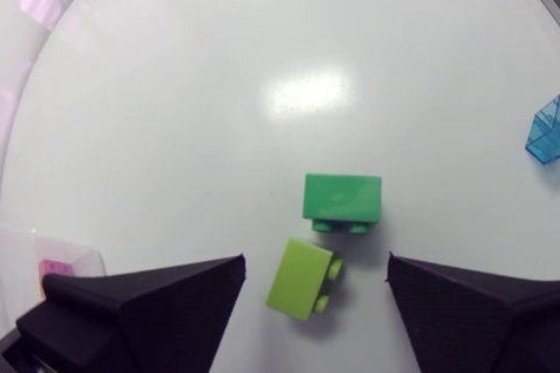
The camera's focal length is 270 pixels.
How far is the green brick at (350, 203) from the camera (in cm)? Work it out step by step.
Actual size ≈ 3.1 cm
Edges: (303, 202), (380, 205)
Size in the image = sqrt((380 - 303)^2 + (205 - 202)^2) = 77 px
Depth = focal length * actual size / size in the image = 270 * 3.1 / 77 = 10.9 cm
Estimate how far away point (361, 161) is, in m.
0.14
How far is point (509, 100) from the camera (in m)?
0.13
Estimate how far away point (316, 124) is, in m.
0.15
